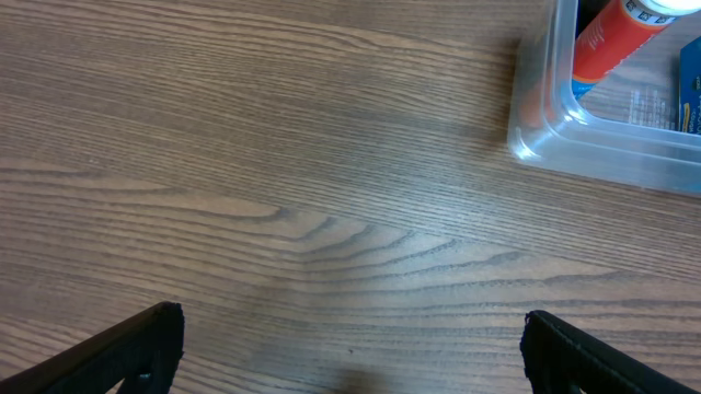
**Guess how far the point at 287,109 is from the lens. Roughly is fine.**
Maybe 29cm.

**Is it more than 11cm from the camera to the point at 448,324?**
yes

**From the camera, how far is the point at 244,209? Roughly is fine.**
I'd say 27cm.

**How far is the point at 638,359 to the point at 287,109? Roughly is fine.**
About 31cm, straight-line.

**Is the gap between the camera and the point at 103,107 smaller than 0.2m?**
no

